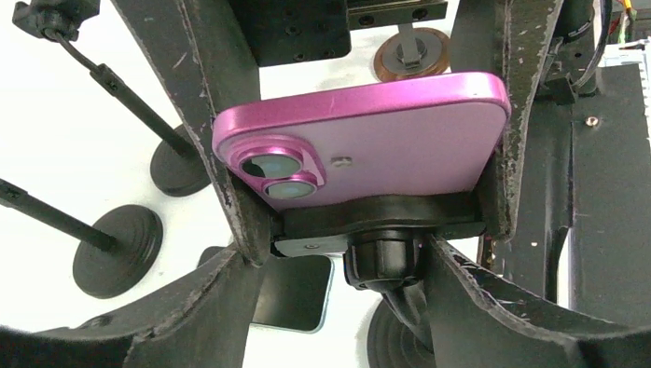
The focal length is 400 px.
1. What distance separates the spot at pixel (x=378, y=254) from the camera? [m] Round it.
0.13 m
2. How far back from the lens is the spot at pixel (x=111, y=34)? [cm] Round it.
80 cm
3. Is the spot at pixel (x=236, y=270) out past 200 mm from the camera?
nope
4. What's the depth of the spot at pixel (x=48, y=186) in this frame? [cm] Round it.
61 cm
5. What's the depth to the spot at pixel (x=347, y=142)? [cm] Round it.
9 cm
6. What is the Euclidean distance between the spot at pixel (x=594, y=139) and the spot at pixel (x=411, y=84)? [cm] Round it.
33 cm
